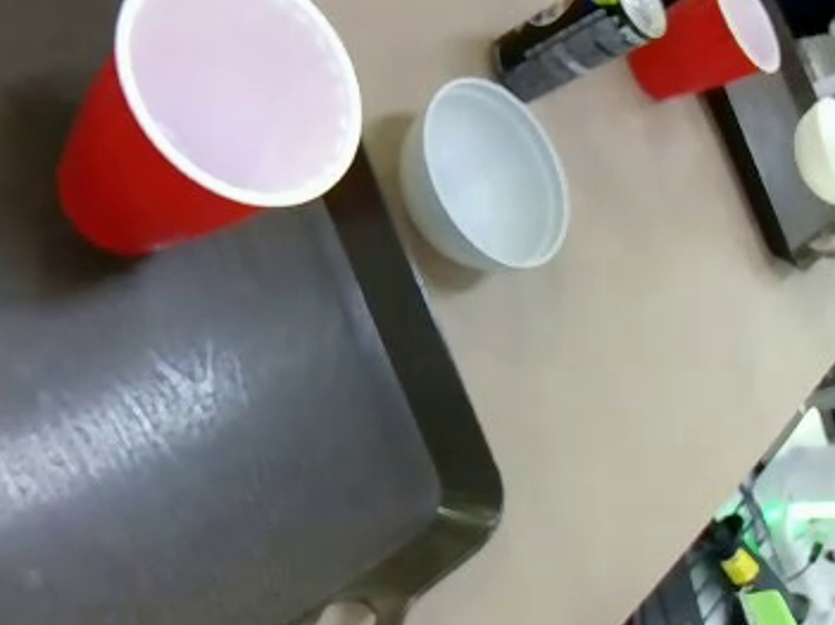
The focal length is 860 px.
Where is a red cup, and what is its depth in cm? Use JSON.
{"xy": [722, 32], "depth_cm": 64.7}
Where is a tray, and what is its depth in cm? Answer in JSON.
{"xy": [124, 462], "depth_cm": 34.7}
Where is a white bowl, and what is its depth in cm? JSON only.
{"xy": [484, 177], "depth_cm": 52.8}
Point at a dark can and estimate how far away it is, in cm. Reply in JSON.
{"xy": [614, 15], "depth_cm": 51.7}
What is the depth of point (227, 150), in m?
0.34
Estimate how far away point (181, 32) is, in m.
0.30
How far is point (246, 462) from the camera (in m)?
0.40
